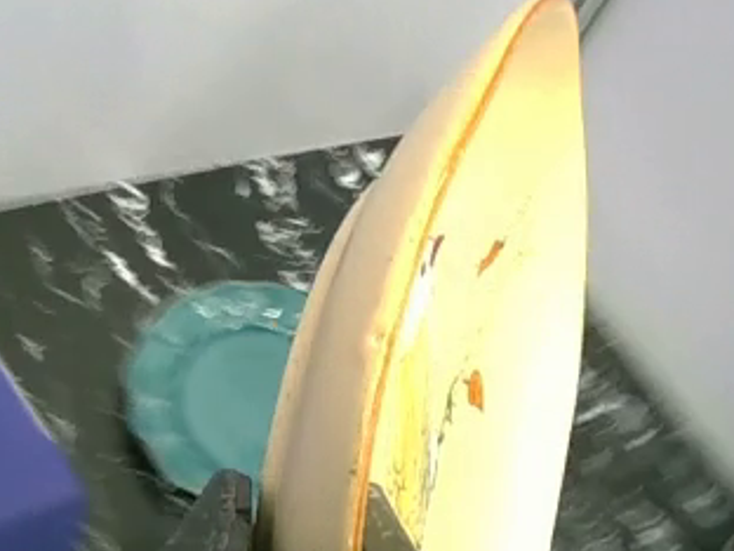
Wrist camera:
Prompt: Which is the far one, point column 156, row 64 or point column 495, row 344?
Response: point column 156, row 64

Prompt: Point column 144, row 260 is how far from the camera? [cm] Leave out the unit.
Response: 71.3

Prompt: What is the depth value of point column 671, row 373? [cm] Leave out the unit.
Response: 86.1

